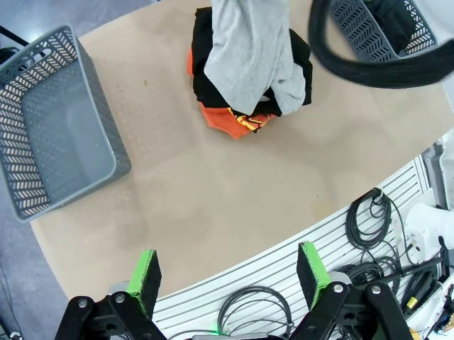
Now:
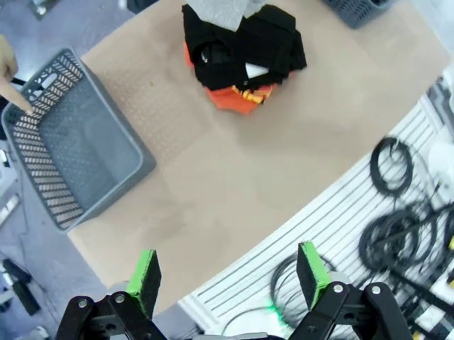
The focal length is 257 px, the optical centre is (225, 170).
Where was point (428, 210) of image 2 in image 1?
[394, 267]
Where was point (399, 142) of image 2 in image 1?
[383, 196]
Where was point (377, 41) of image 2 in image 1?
[387, 92]
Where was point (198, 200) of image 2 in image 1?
[167, 216]
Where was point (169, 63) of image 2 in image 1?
[169, 65]
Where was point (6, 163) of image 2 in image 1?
out of view
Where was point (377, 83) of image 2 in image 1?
[376, 136]
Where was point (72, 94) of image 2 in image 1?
[63, 73]
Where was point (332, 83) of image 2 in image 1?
[331, 126]
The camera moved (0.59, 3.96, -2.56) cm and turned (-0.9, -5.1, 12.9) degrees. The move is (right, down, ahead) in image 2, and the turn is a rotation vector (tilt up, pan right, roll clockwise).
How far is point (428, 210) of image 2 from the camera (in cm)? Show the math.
In image 1: (394, 267)
Lens distortion: too large to triangulate
Depth by eye: about 65.4 cm
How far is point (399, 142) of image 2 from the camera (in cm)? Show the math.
In image 1: (383, 196)
Lens distortion: too large to triangulate
Depth by eye: about 64.7 cm
